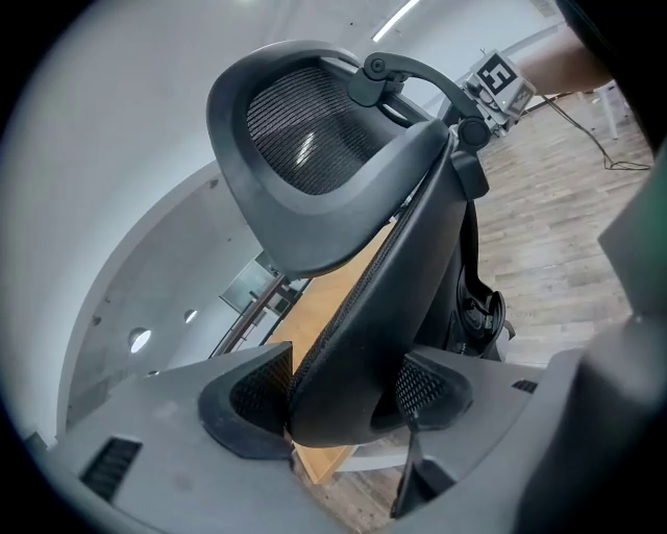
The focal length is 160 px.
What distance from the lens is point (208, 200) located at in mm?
3068

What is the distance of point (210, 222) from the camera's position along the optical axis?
3.501 meters

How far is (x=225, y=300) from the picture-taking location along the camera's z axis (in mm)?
5594

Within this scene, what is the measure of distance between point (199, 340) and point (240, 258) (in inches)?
139.15

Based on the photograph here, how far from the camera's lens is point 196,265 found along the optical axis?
374.6cm

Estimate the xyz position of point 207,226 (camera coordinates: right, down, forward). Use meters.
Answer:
(-3.440, -1.066, 3.507)

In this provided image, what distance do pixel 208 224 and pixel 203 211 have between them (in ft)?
1.631

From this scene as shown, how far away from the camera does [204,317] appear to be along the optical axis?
4864 mm

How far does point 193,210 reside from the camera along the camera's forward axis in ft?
9.079

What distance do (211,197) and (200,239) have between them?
3.971 ft

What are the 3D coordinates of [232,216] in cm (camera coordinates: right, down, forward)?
(-315.1, -153.7, 423.0)

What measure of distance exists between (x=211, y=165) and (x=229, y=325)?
6.186 metres

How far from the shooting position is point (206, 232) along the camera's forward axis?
11.698ft

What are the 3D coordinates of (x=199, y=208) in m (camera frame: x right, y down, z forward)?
(-3.211, -1.379, 2.916)

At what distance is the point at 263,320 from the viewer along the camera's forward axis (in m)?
5.475

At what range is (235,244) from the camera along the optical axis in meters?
5.031
